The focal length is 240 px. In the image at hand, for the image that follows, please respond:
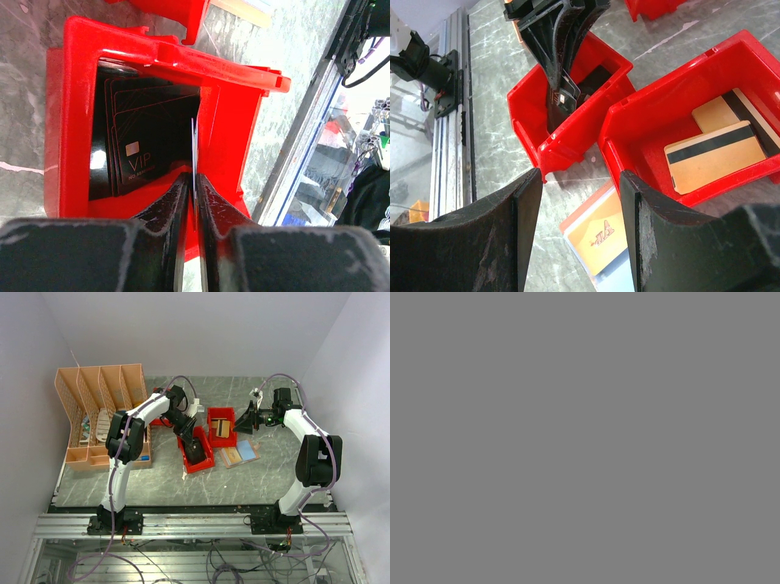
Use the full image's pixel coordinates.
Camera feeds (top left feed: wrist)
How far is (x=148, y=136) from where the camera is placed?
0.177 metres

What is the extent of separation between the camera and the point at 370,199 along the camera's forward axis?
0.965 m

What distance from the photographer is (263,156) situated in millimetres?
328

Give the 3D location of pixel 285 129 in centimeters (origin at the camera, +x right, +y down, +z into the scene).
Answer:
(13.3, -2.6, 34.6)

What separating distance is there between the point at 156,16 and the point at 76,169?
0.130 metres

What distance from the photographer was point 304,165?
435 millimetres

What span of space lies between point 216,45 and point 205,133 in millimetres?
81

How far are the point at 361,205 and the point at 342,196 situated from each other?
0.395 meters

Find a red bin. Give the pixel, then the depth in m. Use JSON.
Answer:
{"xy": [67, 122], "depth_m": 0.077}

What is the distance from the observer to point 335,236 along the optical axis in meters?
0.035

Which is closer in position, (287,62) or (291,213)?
(287,62)

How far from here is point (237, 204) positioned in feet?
0.717

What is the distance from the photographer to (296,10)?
10.72 inches

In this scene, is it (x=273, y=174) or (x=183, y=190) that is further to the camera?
(x=273, y=174)

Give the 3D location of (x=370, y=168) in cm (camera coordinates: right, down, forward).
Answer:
(77.5, 9.3, 103.6)

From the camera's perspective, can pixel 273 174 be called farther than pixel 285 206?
No

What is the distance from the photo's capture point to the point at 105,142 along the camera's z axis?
157 mm

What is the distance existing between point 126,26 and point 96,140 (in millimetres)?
77
